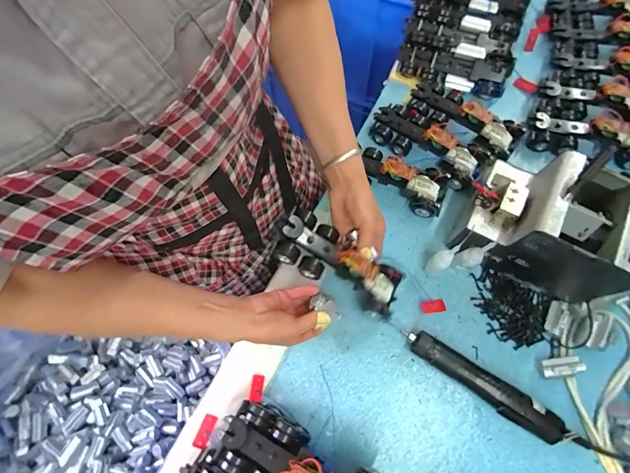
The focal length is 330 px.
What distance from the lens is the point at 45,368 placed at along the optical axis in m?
0.71

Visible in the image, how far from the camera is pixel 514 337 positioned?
0.47 meters

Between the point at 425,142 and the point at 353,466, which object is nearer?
the point at 353,466

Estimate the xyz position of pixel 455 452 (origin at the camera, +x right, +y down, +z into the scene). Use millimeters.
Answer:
(179, 275, 425)

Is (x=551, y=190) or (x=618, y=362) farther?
(x=618, y=362)

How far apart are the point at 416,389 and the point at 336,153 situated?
328 millimetres

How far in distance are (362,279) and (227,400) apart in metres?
0.24

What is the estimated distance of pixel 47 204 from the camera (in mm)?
187

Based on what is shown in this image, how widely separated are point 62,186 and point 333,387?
15.39 inches

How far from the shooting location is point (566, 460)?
414 mm

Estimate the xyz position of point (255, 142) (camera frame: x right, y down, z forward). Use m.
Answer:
(-0.078, -0.124, 0.442)

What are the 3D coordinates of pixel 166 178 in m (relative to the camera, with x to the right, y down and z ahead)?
(-0.104, -0.040, 0.235)

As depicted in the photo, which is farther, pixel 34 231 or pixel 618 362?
pixel 618 362

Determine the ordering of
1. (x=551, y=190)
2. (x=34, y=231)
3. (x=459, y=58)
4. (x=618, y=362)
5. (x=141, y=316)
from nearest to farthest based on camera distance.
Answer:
(x=34, y=231)
(x=141, y=316)
(x=551, y=190)
(x=618, y=362)
(x=459, y=58)

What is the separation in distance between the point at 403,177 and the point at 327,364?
29.4 centimetres

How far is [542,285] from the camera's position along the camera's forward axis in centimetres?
45.7

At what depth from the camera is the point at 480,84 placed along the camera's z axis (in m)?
0.60

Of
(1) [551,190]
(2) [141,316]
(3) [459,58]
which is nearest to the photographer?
(2) [141,316]

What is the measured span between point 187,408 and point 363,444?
1.407 feet

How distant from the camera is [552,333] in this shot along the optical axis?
1.515 ft

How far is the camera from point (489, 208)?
44.7 centimetres

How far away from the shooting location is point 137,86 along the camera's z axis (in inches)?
6.92

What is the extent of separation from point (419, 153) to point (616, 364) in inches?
15.84
